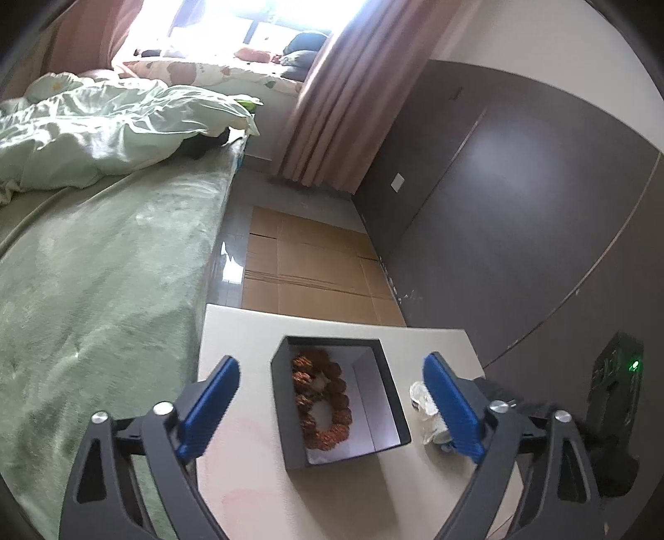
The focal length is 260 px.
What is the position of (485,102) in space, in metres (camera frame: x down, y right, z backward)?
(-0.794, 0.670, -0.744)

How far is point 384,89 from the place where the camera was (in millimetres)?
1162

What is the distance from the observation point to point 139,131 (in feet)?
1.138

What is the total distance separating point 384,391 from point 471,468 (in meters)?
0.205

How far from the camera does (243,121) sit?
559 mm

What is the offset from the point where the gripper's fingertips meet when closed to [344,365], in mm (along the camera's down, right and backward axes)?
(62, 15, -163)

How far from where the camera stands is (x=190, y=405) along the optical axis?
0.071m

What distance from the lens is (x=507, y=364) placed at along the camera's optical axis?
2.069ft

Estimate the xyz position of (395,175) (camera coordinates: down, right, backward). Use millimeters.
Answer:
(-621, 362, -1336)

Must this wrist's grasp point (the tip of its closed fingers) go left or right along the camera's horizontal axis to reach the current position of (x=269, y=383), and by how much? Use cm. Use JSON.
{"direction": "left", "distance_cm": 6.4}

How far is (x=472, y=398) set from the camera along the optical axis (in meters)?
0.074

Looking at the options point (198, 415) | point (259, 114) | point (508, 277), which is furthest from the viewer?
point (259, 114)

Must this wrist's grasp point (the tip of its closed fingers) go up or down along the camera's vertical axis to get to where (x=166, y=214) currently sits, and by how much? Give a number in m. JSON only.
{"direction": "up", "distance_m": 0.151}

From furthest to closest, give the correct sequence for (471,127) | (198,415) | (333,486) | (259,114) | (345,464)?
1. (259,114)
2. (471,127)
3. (345,464)
4. (333,486)
5. (198,415)

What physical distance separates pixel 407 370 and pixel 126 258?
0.416m

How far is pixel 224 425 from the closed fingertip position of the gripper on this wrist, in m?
0.150

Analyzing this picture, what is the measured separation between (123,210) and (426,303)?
3.434 feet

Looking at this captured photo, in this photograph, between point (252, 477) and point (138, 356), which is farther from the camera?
point (138, 356)

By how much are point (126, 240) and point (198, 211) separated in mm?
147

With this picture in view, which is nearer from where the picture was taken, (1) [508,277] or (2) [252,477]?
(2) [252,477]

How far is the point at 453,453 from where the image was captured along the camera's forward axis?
0.847ft

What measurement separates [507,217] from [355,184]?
3.759 ft

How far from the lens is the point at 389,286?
1256 millimetres

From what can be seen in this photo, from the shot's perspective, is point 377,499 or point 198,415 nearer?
point 198,415

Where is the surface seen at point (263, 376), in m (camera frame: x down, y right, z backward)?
(0.095, -0.071, -0.246)

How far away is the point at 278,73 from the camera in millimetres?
1141

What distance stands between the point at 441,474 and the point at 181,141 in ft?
2.502
